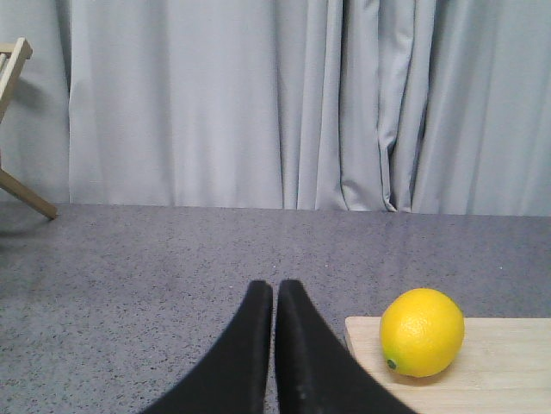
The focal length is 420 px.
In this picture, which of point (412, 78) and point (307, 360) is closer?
point (307, 360)

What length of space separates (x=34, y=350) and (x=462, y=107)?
27.94 inches

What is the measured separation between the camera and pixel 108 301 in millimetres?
501

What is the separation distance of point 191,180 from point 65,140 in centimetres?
21.8

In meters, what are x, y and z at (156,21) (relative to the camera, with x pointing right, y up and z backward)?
(-0.188, 0.265, -0.673)

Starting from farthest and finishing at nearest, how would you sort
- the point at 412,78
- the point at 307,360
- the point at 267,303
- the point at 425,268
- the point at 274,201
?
the point at 274,201 > the point at 412,78 > the point at 425,268 > the point at 267,303 > the point at 307,360

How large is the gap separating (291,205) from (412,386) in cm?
44.5

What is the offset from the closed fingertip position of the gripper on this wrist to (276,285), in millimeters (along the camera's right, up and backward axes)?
(1, -86, -416)

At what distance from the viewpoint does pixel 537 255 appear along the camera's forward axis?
650mm

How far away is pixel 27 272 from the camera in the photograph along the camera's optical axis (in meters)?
0.554

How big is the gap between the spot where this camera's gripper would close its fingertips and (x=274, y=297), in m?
0.293

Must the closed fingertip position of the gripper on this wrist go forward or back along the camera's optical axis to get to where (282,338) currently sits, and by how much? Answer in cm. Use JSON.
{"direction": "back", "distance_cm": 1.9}

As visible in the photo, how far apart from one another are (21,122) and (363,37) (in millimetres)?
569

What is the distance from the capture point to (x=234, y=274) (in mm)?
566

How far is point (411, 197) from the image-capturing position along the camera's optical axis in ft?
2.556

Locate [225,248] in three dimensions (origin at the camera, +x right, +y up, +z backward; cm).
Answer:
(-7.5, -8.7, -63.0)

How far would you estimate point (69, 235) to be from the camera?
25.74 inches

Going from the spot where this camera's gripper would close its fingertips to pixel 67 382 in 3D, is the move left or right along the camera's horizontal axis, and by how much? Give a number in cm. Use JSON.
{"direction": "left", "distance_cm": 18.7}

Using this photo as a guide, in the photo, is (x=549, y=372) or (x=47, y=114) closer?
(x=549, y=372)

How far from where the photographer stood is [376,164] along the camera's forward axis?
0.735 meters

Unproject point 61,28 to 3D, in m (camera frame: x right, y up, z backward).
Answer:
(-0.339, 0.254, -0.679)

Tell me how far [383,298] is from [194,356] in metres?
0.239

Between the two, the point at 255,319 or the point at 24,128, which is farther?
the point at 24,128

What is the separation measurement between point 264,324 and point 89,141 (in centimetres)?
71.2

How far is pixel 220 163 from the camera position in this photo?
75.3cm

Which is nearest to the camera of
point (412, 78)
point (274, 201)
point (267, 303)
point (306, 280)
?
point (267, 303)

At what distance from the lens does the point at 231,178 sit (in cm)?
76.3
